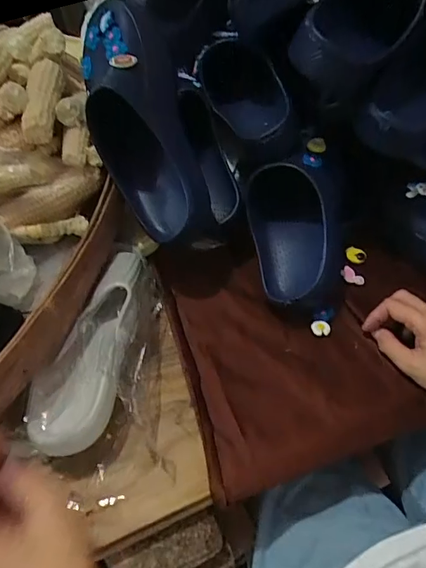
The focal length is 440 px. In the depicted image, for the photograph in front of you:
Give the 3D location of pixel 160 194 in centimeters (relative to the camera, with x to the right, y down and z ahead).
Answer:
(-6.4, -10.8, 53.3)

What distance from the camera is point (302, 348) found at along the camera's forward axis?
49.7 centimetres

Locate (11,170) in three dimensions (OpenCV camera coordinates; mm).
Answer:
(-221, -124, 483)

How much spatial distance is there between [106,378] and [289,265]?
26.6cm

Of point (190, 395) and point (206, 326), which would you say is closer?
point (190, 395)

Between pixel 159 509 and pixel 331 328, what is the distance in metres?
0.264

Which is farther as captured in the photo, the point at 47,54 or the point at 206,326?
the point at 47,54

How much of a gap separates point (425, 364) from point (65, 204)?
1.482 feet

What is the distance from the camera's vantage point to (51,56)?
0.574 m

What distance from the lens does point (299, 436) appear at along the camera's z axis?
1.404ft

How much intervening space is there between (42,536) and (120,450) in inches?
5.99

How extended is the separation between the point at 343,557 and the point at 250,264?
0.347 meters

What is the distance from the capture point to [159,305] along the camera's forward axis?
55.1cm

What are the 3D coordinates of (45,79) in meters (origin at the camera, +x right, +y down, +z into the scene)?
(-0.203, -0.249, 0.535)

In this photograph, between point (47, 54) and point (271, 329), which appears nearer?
point (271, 329)

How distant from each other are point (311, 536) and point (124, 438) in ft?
0.726

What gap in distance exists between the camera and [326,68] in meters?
0.466

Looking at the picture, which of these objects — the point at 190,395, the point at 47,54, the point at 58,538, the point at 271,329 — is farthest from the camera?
the point at 47,54

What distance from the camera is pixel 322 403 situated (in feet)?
1.485

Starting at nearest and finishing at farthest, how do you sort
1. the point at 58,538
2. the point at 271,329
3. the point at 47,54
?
the point at 58,538, the point at 271,329, the point at 47,54

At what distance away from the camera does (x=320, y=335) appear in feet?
1.651

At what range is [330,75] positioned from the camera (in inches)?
19.24

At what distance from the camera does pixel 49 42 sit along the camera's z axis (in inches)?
22.06
